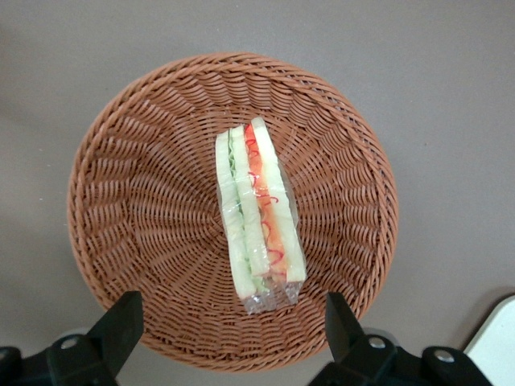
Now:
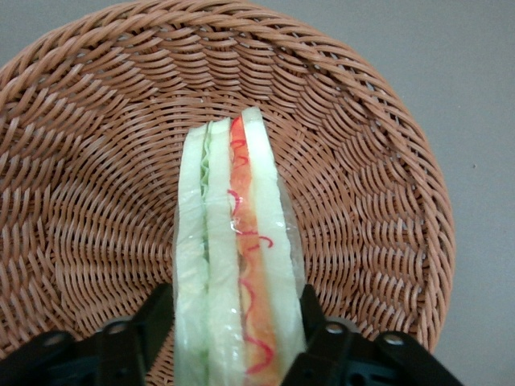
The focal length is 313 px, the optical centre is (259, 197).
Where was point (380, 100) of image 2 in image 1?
[341, 108]
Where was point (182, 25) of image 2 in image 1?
[210, 71]
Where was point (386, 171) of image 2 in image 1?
[351, 154]
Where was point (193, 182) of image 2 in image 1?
[226, 169]
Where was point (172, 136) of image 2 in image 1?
[206, 139]
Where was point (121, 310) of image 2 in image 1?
[180, 258]
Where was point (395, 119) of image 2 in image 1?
[353, 120]
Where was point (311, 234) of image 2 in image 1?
[304, 199]
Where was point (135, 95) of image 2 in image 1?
[180, 113]
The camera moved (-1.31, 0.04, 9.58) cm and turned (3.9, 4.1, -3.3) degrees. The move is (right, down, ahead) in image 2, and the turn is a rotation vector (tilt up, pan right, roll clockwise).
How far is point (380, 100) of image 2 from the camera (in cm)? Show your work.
Same point in image 1: (341, 108)
Lens distortion: small
With the camera's turn undone = (341, 108) rotated by (-3.9, -4.1, 3.3) degrees = (321, 136)
Shift in x = 321 − 380 = -59 px
Pixels from centre = 321 − 259 = 62 px
Depth = (focal length × move right − pixels from centre × move ahead) / shift = (313 × (-1.31) − 62 × 9.58) / (-59) = (-410.03 − 593.96) / (-59) = -1003.99 / (-59) = 17.0 cm
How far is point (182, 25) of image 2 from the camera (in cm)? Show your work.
Same point in image 1: (210, 71)
Lens distortion: small
With the camera's turn undone = (210, 71) rotated by (-3.9, -4.1, 3.3) degrees = (195, 91)
Shift in y = 91 − 25 = 66 px
Pixels from centre = 91 − 197 = -106 px
Depth = (focal length × move down − pixels from centre × move ahead) / shift = (313 × 0.04 − (-106) × 9.58) / 66 = (12.52 − (-1015.48)) / 66 = 1028 / 66 = 15.6 cm
